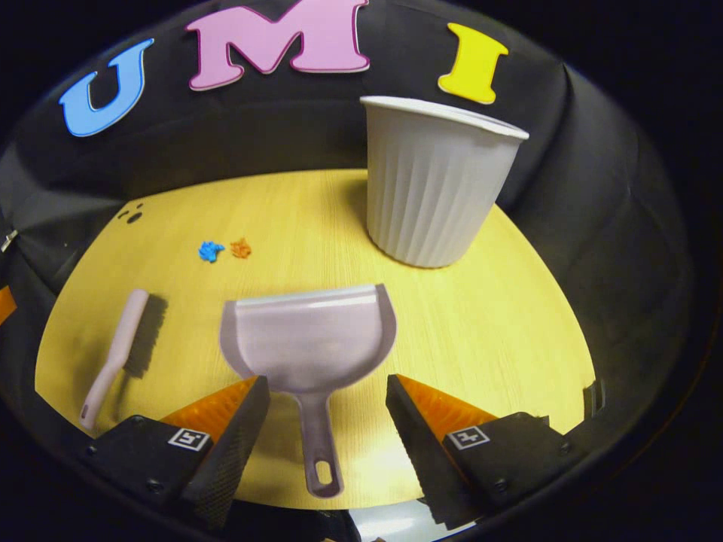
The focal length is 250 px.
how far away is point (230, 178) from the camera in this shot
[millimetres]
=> The photo places point (230, 178) at a depth of 505 mm.
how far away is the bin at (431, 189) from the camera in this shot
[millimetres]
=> The photo places the bin at (431, 189) at a depth of 245 mm.
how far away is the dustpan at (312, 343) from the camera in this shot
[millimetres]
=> The photo places the dustpan at (312, 343) at a depth of 255 mm.
